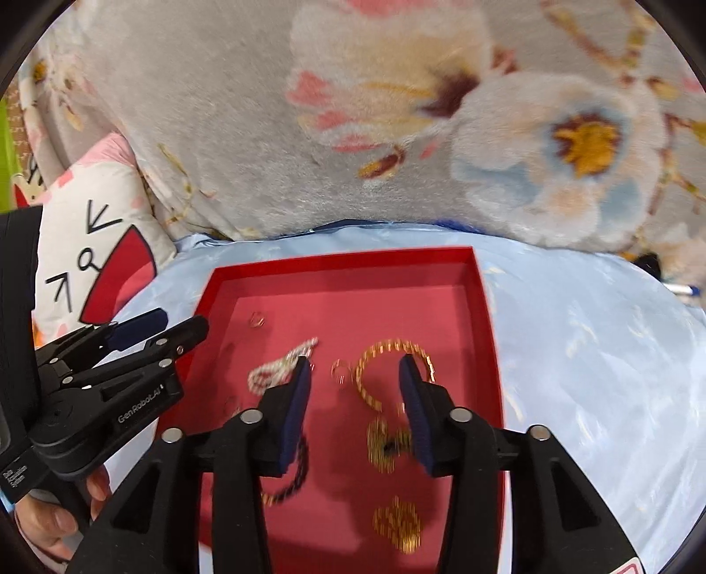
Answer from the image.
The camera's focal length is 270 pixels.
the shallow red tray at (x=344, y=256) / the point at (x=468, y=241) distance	13.4 cm
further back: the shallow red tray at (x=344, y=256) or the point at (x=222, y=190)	the point at (x=222, y=190)
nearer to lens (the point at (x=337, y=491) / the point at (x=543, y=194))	the point at (x=337, y=491)
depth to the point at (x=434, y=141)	20.2 cm
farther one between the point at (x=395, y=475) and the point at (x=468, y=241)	the point at (x=468, y=241)
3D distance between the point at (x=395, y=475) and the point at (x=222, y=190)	37.9 cm
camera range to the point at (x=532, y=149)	16.8 cm
